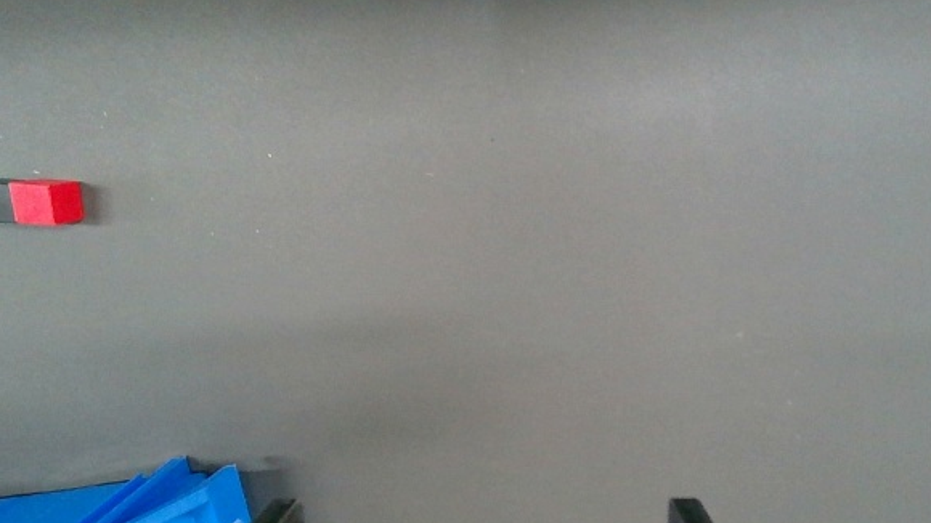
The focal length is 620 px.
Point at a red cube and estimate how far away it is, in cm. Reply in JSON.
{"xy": [45, 204], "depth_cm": 53.0}
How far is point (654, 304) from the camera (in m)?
0.571
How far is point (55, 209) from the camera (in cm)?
53.5
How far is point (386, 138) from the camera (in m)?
0.540
